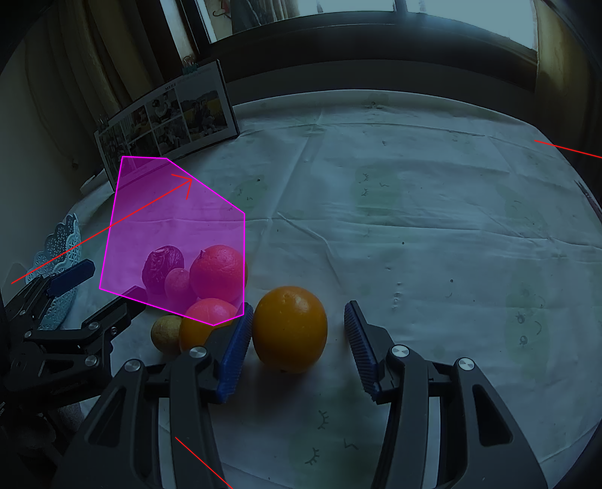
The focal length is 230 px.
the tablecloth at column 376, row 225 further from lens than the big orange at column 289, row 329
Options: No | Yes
Yes
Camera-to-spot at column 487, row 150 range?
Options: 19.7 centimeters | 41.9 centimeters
19.7 centimeters
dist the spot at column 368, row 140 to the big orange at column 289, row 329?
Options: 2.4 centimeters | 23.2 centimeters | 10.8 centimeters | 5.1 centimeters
23.2 centimeters
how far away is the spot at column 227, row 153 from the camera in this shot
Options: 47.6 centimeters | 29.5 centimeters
29.5 centimeters
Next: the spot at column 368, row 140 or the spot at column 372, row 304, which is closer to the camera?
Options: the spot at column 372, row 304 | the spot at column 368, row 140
the spot at column 372, row 304
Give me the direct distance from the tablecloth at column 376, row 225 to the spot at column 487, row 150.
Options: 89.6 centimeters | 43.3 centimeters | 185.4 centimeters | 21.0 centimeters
21.0 centimeters
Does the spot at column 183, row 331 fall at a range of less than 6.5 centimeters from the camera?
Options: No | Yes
No
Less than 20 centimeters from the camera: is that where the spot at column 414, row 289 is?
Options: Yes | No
Yes
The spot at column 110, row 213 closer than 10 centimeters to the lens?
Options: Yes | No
No
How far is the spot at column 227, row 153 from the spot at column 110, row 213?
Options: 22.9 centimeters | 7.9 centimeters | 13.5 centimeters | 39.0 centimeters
22.9 centimeters
